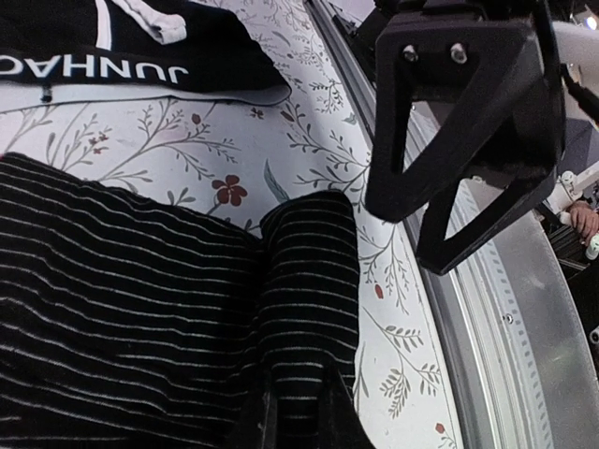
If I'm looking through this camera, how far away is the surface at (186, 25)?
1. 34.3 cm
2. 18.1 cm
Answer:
2.
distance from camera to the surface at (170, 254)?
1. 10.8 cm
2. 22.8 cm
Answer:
1.
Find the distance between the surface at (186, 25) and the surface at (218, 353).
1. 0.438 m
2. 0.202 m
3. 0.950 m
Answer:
2.
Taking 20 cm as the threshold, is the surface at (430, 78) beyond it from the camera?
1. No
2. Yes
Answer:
1.
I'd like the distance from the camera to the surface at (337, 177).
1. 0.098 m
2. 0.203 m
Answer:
2.
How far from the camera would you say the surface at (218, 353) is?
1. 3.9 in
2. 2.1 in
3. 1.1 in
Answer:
1.
